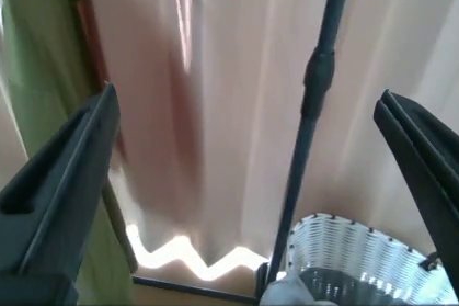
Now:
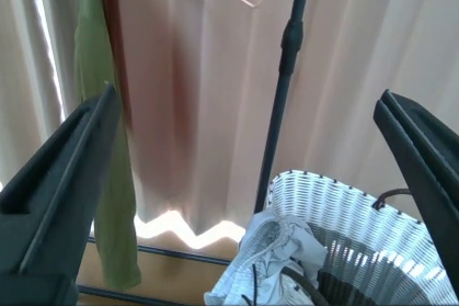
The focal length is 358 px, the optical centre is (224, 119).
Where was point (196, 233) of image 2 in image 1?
[207, 262]
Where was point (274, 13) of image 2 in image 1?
[295, 25]
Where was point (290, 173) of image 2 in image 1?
[316, 217]
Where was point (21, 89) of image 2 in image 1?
out of view
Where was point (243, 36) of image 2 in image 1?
[256, 53]
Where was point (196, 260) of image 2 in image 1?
[207, 295]
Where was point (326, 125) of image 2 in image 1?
[359, 151]
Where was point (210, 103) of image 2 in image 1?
[218, 129]
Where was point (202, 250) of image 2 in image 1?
[214, 282]
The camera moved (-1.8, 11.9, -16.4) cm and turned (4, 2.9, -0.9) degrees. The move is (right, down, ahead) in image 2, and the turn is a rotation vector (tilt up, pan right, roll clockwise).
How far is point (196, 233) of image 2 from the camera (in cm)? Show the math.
In image 1: (207, 262)
Lens distortion: small
Without the rotation = (207, 262) rotated by (-4, -2.9, 0.9) degrees = (185, 292)
Disparity in y = 292 - 233 = 59 px
Pixels from centre = 292 - 119 = 173 px
Depth = (focal length * move down - pixels from centre * move ahead) / disparity = (358 * 11.9 - 173 * (-16.4)) / 59 = (4260.2 - (-2837.2)) / 59 = 7097.4 / 59 = 120.3 cm
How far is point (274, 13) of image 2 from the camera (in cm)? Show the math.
In image 1: (295, 25)
Lens distortion: small
Without the rotation = (295, 25) rotated by (-4, -2.9, 0.9) degrees = (277, 53)
Disparity in y = 53 - 13 = 40 px
Pixels from centre = 53 - 119 = -66 px
Depth = (focal length * move down - pixels from centre * move ahead) / disparity = (358 * 11.9 - (-66) * (-16.4)) / 40 = (4260.2 - 1082.4) / 40 = 3177.8 / 40 = 79.4 cm
